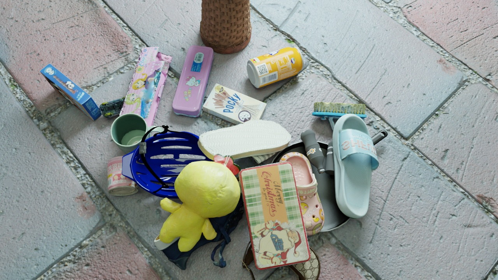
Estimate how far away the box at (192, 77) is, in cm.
96.4
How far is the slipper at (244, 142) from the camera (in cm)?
82.4
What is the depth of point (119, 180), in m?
0.792
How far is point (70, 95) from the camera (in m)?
0.881
